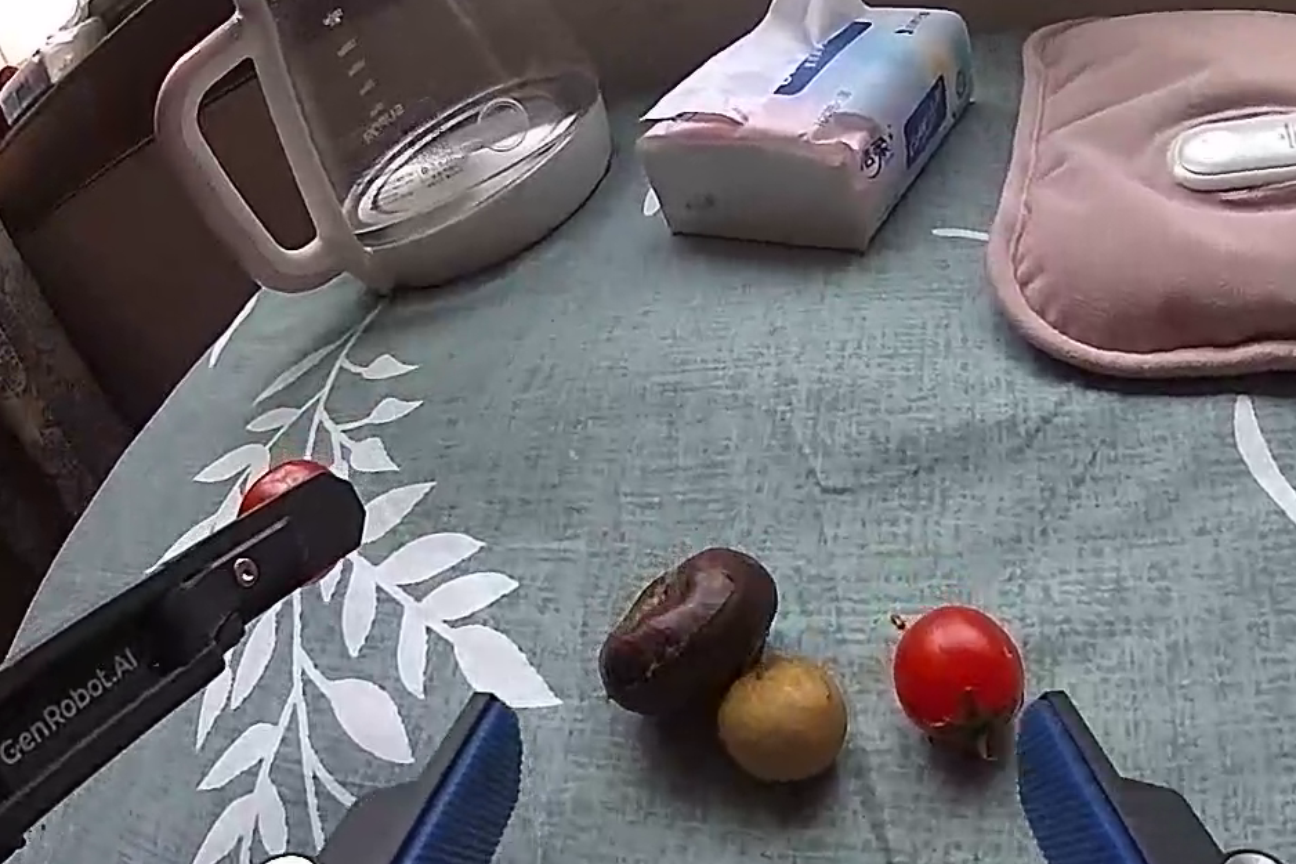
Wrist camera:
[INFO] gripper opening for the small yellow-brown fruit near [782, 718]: 2.6 cm.
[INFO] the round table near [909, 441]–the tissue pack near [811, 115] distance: 12.9 cm.
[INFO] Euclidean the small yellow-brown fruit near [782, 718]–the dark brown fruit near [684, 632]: 2.7 cm.
